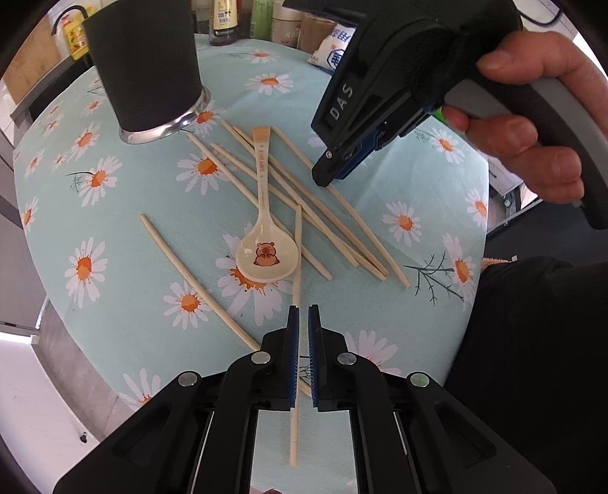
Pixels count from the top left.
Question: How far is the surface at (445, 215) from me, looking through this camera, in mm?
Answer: 209mm.

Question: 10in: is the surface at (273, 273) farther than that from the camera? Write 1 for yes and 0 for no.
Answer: 0

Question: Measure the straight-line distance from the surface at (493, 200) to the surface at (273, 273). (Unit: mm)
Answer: 1908mm.

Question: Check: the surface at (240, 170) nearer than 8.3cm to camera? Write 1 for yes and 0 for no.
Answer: 0

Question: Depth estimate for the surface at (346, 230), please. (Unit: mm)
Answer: 183mm.

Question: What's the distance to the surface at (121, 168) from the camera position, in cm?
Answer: 17.3cm.

